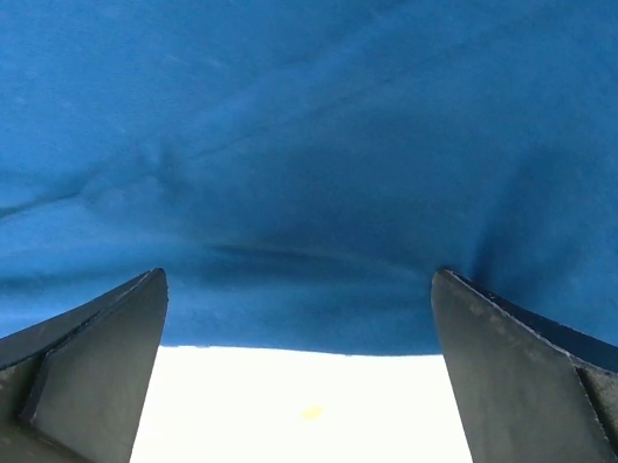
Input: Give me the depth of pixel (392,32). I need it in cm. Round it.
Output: Depth: 11 cm.
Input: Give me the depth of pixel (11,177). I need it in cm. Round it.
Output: Depth: 16 cm.
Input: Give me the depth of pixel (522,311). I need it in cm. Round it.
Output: Depth: 11 cm.
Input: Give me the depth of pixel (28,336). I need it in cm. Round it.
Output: Depth: 9 cm.
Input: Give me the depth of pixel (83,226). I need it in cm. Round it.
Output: Depth: 16 cm.
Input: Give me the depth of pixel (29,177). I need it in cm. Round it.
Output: Depth: 16 cm.
